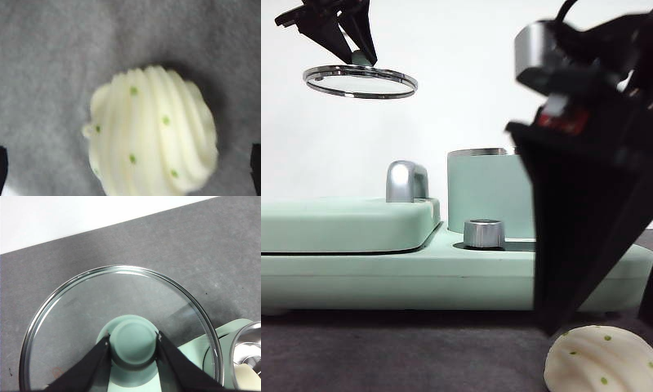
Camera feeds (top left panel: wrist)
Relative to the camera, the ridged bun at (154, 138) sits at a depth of 5 in.
